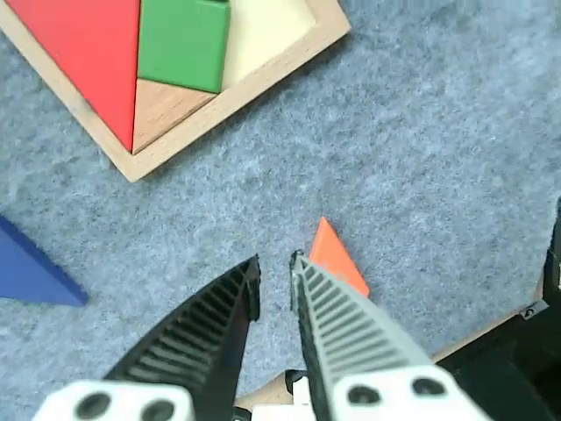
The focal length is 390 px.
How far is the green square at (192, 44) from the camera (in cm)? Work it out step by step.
Physical span ≈ 3.5 cm
Edge pixels: (139, 41), (224, 46)
Apparent span = √((224 − 139)² + (46 − 41)²) = 85 px
Depth = focal length × physical span ÷ apparent span = 390 × 3.5 ÷ 85 = 16.1 cm
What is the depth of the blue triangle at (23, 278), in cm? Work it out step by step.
Physical span ≈ 3.2 cm
Edge pixels: (6, 297), (46, 255)
Apparent span = √((46 − 6)² + (297 − 255)²) = 58 px
Depth = focal length × physical span ÷ apparent span = 390 × 3.2 ÷ 58 = 21.5 cm
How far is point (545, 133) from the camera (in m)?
0.183
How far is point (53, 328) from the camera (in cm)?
22.9
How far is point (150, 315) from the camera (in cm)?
22.4
